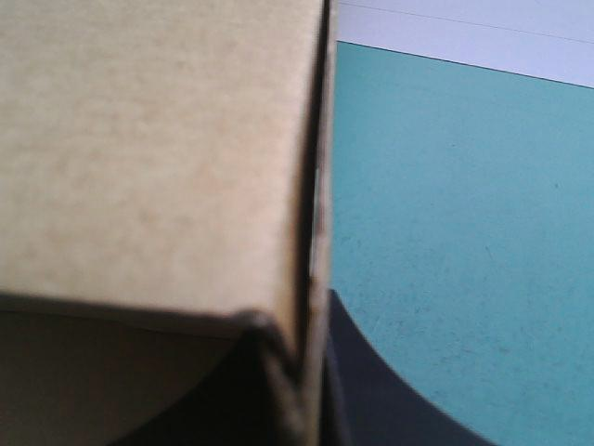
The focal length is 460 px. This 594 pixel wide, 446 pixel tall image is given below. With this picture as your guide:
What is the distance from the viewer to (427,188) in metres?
0.341

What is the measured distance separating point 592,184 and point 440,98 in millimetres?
138

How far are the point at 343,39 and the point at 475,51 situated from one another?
0.432 feet

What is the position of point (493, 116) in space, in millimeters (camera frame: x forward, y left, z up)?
(395, -169, 72)

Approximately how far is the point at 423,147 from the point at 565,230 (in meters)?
0.116

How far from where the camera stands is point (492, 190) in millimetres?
341

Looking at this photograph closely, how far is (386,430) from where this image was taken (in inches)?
2.46

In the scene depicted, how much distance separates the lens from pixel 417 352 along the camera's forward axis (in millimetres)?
262

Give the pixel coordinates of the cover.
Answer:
[158,158]

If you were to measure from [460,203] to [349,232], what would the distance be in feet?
0.286

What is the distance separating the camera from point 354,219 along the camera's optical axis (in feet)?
1.050

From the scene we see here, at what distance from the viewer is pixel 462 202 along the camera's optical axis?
33.3 cm

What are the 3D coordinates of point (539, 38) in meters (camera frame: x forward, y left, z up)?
(0.482, -0.254, 0.169)

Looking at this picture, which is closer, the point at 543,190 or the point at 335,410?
the point at 335,410

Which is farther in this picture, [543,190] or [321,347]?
[543,190]

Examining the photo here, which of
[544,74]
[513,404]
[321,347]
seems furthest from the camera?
[544,74]

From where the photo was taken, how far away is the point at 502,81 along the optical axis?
429mm

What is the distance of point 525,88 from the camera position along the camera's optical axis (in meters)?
0.422
